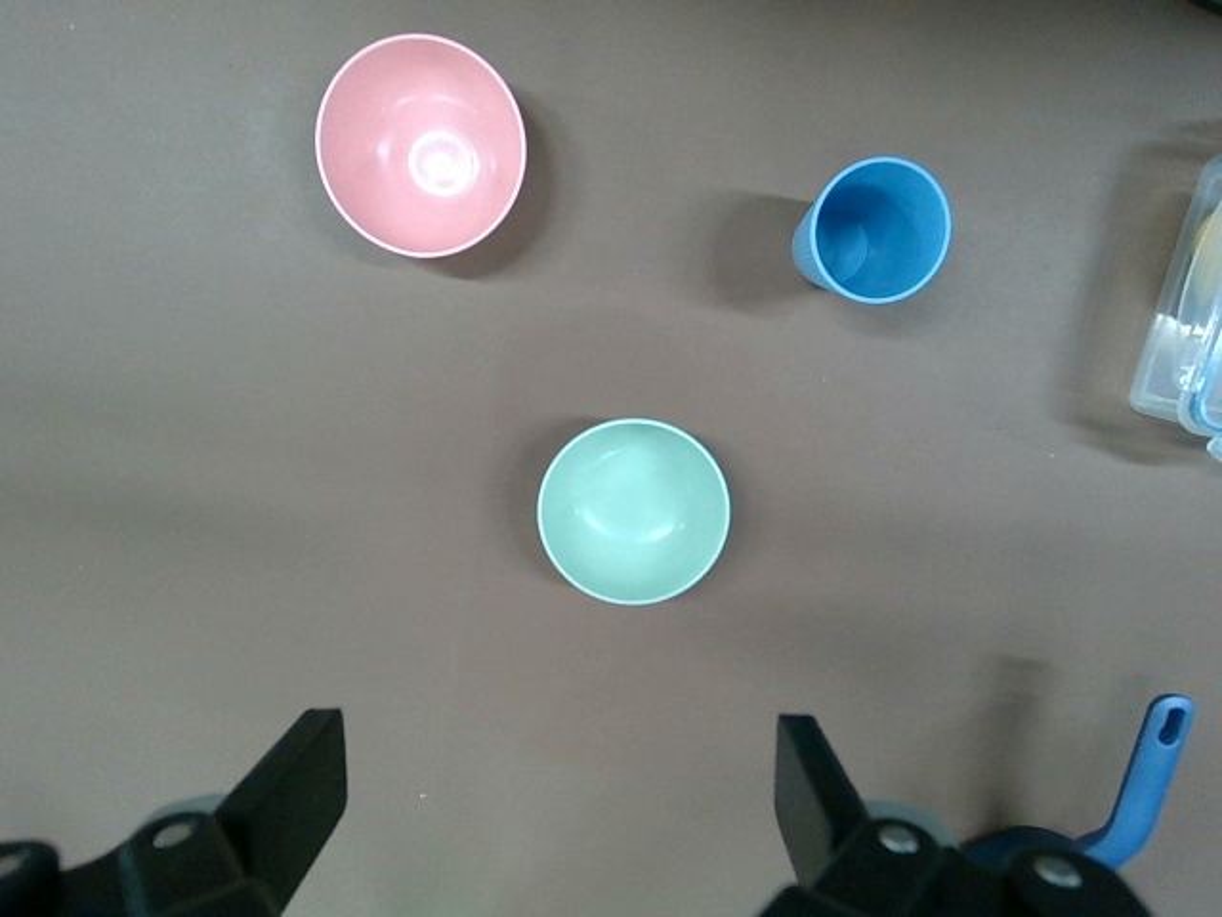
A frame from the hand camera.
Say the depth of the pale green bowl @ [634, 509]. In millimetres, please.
Maybe 573 millimetres.
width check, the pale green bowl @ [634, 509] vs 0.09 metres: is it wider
yep
